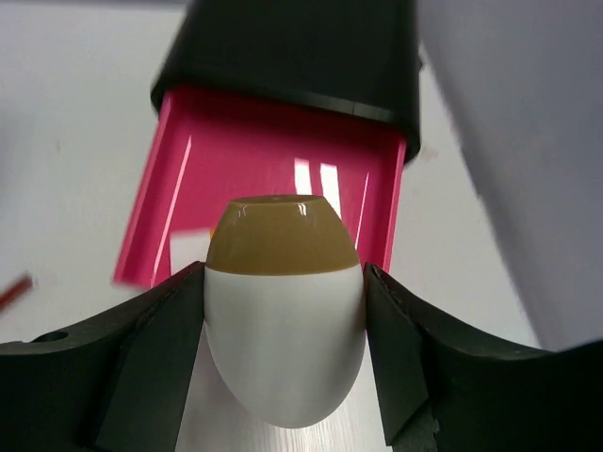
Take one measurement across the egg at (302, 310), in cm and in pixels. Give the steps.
Actual size ~ 5.7 cm
Edge pixels: (205, 316), (363, 307)
Apparent size = sqrt((363 - 205)**2 + (316 - 307)**2) = 158 px
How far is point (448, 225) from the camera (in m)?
0.436
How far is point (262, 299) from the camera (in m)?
0.118
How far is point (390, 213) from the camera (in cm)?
25.4
